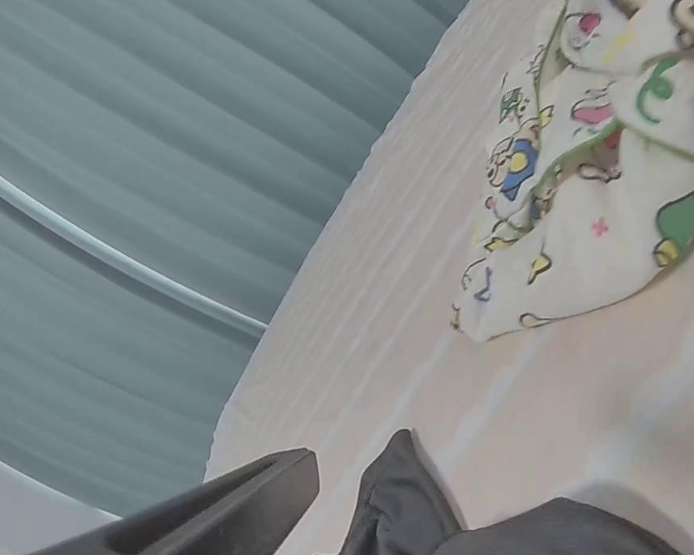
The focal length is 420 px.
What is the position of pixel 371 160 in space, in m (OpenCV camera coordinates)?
(0.051, -0.275, 0.986)

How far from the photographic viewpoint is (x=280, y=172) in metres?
1.44

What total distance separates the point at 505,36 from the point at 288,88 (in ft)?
3.16

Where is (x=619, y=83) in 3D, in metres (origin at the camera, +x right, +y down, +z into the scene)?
(0.087, -0.065, 0.110)

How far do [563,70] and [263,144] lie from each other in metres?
1.30

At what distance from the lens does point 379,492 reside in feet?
0.83

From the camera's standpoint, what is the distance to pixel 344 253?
0.74 meters

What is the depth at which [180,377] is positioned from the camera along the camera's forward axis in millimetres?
1772

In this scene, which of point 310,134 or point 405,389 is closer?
point 405,389

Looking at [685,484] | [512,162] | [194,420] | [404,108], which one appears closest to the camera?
[685,484]

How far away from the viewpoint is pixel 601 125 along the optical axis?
12.9cm

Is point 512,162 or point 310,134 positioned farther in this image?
point 310,134

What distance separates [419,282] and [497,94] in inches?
8.92

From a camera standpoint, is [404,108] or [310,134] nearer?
[404,108]

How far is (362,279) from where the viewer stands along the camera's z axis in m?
0.55

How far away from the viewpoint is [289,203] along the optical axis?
58.53 inches

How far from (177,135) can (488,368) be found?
1423 millimetres

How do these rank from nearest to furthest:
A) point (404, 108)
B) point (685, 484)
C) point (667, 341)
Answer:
point (685, 484) < point (667, 341) < point (404, 108)

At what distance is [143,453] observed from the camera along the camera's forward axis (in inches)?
76.67

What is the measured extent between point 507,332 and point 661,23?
166mm

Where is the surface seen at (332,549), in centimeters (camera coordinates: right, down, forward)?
(-2.4, 21.1, 30.9)

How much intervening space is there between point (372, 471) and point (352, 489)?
60 millimetres

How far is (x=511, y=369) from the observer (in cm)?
20.2
